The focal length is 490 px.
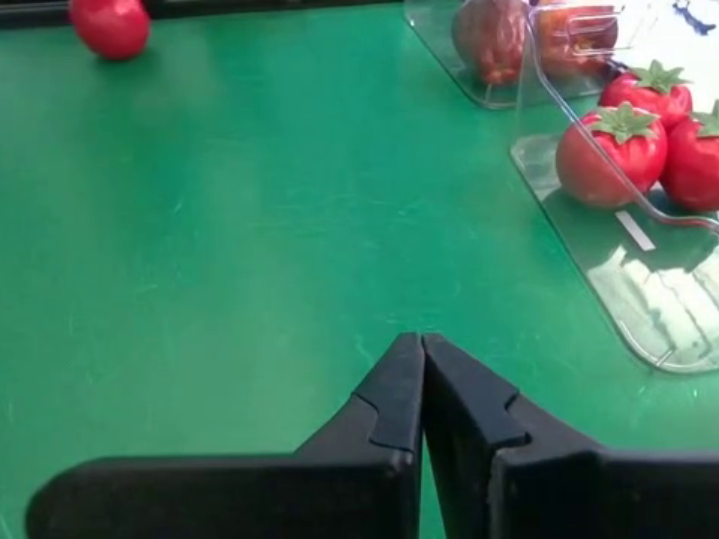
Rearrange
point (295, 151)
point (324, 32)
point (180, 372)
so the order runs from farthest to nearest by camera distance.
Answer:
point (324, 32) → point (295, 151) → point (180, 372)

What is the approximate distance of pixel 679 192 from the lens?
0.329 m

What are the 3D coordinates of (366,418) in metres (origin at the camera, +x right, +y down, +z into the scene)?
(0.001, 0.020, 0.066)

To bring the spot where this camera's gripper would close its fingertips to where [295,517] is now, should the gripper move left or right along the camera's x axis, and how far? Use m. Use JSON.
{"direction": "left", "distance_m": 0.020}

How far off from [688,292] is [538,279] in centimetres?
9.6

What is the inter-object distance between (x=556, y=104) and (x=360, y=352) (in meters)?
0.315

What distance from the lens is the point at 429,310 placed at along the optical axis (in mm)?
296

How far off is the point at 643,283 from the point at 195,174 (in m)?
0.330

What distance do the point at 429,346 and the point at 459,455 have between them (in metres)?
0.026

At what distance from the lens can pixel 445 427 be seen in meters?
0.079

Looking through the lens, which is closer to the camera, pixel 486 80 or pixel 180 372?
pixel 180 372

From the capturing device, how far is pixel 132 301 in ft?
0.985

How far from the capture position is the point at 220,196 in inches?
14.31

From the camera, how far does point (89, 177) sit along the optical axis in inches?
14.92

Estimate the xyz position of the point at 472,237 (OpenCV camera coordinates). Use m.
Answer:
(0.079, -0.022, 0.337)

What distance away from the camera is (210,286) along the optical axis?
0.308 m

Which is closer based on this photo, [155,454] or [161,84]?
[155,454]

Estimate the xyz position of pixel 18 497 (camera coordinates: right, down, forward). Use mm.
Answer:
(-156, 105, 228)

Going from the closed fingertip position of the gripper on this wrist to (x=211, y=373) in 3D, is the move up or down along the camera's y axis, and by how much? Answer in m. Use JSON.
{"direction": "down", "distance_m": 0.038}

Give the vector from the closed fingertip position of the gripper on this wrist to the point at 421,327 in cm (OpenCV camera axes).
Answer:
(2.2, 1.6, 18.0)

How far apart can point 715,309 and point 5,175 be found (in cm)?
51.0

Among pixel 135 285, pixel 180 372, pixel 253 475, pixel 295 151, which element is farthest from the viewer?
pixel 295 151

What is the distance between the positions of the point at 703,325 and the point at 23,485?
37.6 centimetres

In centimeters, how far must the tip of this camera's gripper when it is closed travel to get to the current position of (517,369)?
18.2

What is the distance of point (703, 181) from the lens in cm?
31.3

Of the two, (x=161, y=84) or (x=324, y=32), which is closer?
(x=161, y=84)

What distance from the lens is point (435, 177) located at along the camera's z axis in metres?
0.379
